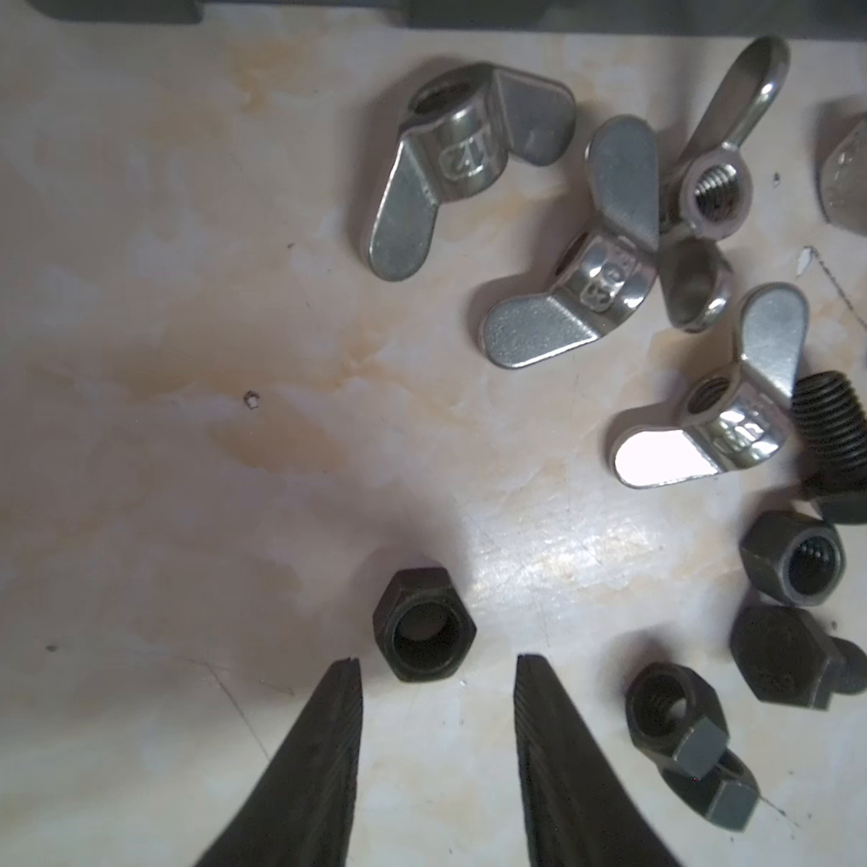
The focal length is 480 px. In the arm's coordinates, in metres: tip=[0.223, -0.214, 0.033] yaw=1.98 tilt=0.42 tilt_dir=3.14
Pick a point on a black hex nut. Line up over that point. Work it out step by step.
Black hex nut: pixel (424, 635)
Spot straight below the gripper: (420, 661)
Offset right in the picture ≈ 0.001 m
Offset up in the picture ≈ 0.003 m
Picture right, in the arm's axes = (cos(yaw), sin(yaw)) = (cos(1.98), sin(1.98)) = (-0.398, 0.917)
Picture up, in the arm's axes = (-sin(yaw), cos(yaw)) = (-0.917, -0.398)
Move = offset right · picture right + offset up · picture up = 0.001 · (-0.398, 0.917) + 0.003 · (-0.917, -0.398) = (-0.003, 0.000) m
New position = tip + move = (0.223, -0.214) + (-0.003, 0.000) = (0.220, -0.214) m
Length of the move = √((-0.003)² + 0.000²) = 0.003 m
Lined up before moving (within 0.02 m)? 0.003 < 0.02, so yes
